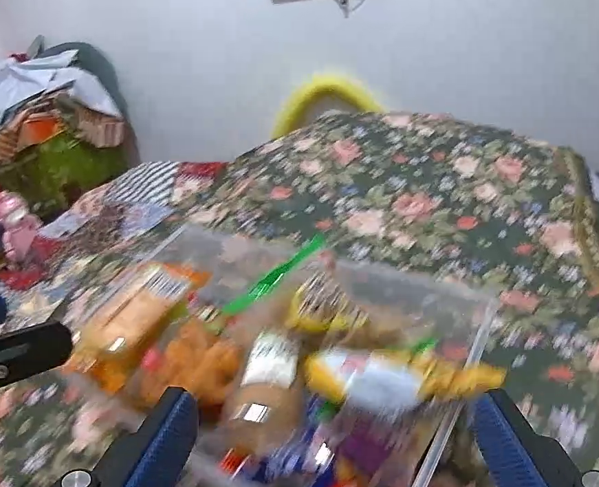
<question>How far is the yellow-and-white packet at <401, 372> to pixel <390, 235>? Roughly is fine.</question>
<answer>15 inches.</answer>
